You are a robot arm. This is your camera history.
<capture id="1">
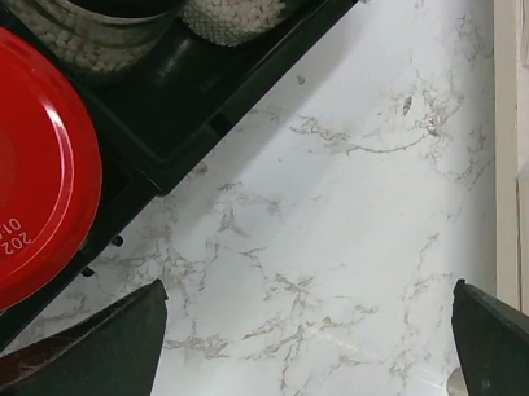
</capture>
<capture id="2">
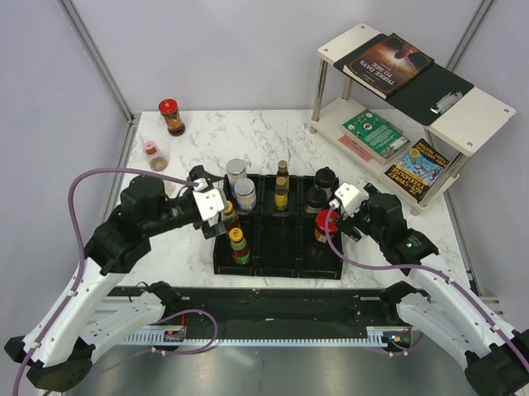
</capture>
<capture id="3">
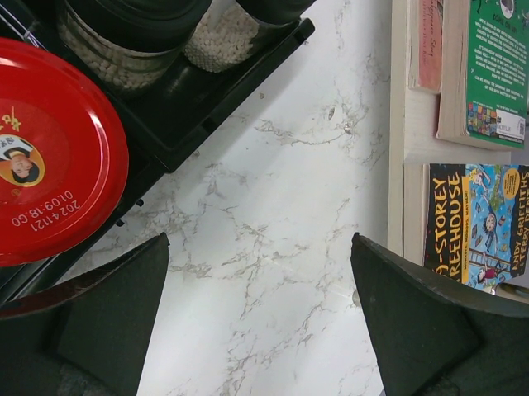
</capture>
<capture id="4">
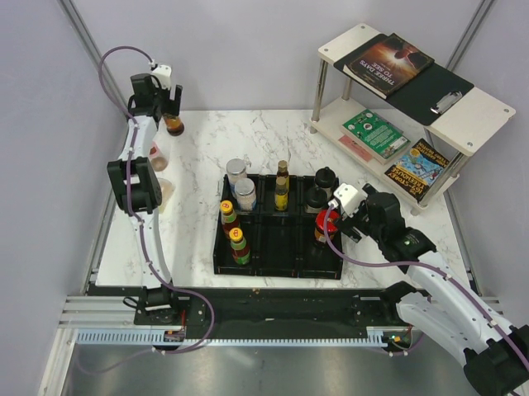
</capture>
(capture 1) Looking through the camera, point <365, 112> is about 320 millimetres away.
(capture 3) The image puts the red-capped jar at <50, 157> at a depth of 96 millimetres.
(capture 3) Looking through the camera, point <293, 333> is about 316 millimetres away.
